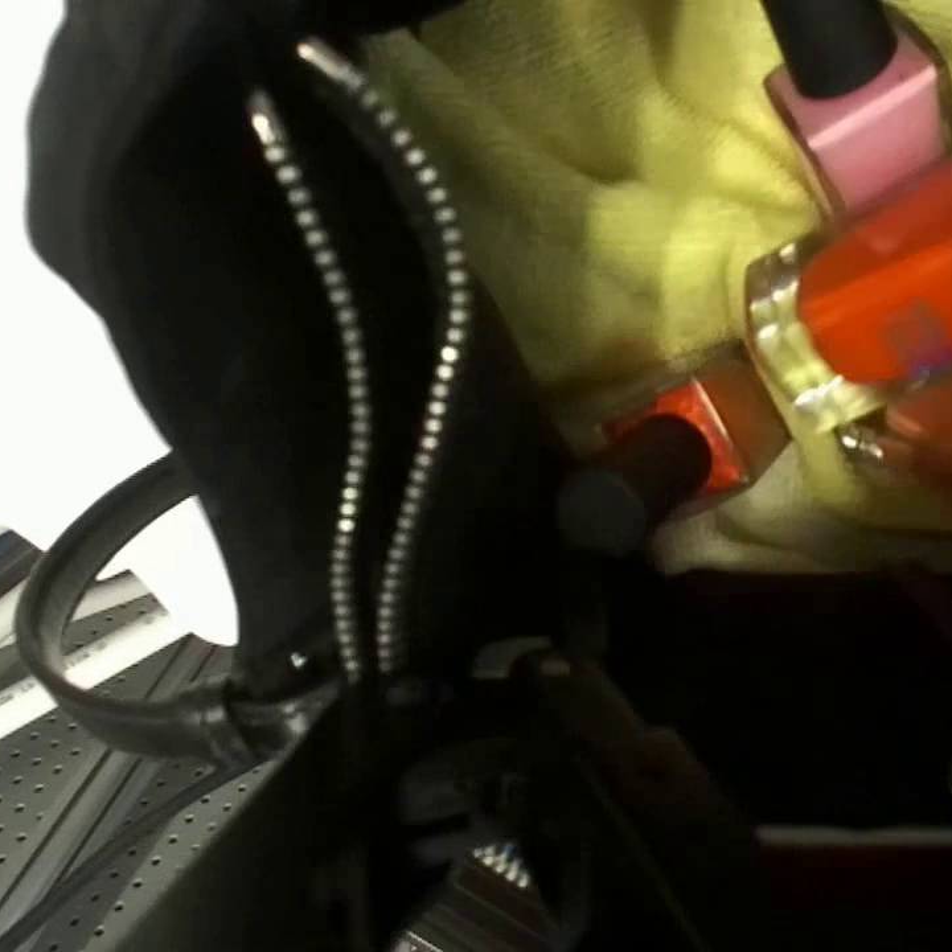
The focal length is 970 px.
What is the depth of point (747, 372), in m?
0.201
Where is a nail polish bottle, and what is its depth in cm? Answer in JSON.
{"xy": [856, 81], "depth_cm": 16.0}
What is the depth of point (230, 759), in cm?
10.4
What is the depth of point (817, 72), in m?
0.160
